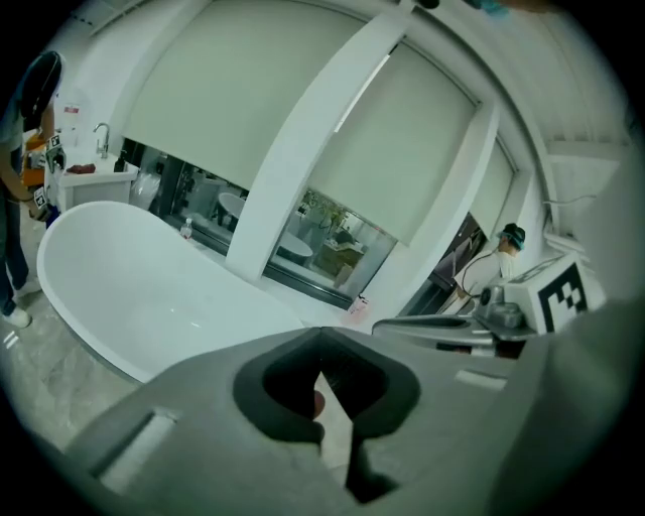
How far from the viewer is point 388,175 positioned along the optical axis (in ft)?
2.638

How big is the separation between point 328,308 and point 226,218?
1.280 m

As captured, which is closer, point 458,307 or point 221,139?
point 221,139

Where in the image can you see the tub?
[141, 288]

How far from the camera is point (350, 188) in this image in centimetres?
81.7

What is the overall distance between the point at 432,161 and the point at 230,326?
1.658 metres

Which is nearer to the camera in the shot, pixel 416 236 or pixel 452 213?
pixel 452 213

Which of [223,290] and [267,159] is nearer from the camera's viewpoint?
[267,159]

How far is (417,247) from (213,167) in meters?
1.350

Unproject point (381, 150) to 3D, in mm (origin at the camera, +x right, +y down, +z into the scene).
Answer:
(344, -622, 754)

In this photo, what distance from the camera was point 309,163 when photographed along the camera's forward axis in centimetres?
65.1

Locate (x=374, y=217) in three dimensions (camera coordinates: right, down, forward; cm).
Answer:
(31.3, -24.0, 88.0)

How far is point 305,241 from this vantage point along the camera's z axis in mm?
1277

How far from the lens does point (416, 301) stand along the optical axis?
1378 millimetres

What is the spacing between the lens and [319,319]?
984 mm

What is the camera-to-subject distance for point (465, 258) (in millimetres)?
911

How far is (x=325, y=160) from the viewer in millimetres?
756

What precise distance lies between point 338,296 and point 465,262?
1.043m
